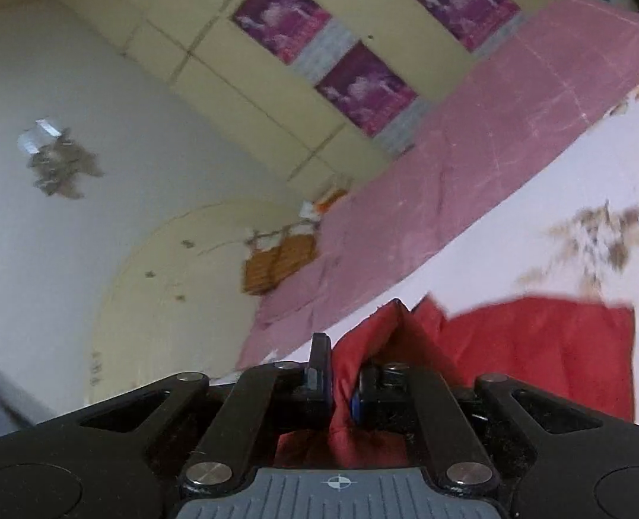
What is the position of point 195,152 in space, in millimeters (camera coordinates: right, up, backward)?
(-693, 590, -2353)

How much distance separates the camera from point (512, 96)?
1311 millimetres

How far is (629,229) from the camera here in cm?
35.2

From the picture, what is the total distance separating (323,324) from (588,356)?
1252 millimetres

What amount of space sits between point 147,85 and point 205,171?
0.684 m

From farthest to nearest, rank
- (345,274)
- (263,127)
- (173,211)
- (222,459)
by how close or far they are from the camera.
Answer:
(263,127), (173,211), (345,274), (222,459)

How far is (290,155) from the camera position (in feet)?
8.598

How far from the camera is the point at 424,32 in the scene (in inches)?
79.18

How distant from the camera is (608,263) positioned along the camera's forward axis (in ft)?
1.166

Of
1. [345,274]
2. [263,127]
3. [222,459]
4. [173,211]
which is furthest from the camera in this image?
[263,127]

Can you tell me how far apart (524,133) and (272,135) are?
1.709m

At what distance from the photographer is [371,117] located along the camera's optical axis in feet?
7.813

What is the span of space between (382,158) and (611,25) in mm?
1615

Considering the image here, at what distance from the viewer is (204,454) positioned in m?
0.065

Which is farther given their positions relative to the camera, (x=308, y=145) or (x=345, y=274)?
(x=308, y=145)

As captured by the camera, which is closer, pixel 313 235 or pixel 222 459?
pixel 222 459

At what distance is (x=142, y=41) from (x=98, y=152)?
865 mm

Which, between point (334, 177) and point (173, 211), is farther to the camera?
point (334, 177)

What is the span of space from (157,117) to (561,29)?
2062mm

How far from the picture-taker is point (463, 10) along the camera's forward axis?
1.879 metres

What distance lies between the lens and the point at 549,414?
7.5 centimetres

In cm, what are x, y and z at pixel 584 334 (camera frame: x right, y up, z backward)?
(22.3, -6.6, -32.5)

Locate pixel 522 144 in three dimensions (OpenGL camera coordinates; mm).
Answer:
(564, 320, -1118)
